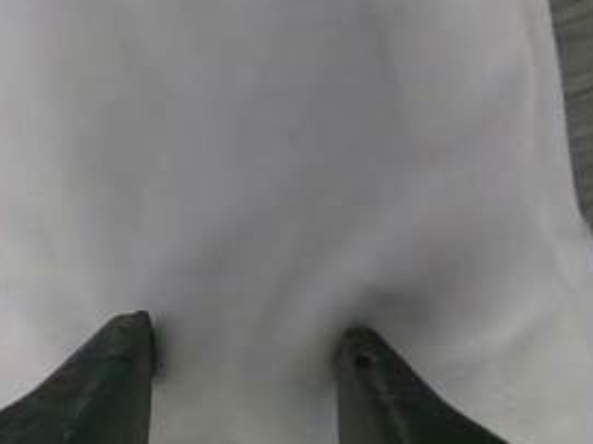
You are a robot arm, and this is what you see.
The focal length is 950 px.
<question>What distance is pixel (416, 340) from the camera at?</question>
<answer>14.8 cm</answer>
<question>Estimate the camera's range to pixel (53, 270).</question>
<answer>15.5 cm</answer>
<question>what is distance of pixel (440, 375) to the camera</question>
<answer>14.9 cm</answer>
<question>How much distance separates the camera from pixel (53, 213)?</question>
<answer>15.2 cm</answer>
<question>distance camera pixel (261, 173)</question>
<answer>14.4 cm</answer>
<question>From where this photo was taken, how far away is pixel (335, 287)?</question>
<answer>14.8 cm</answer>
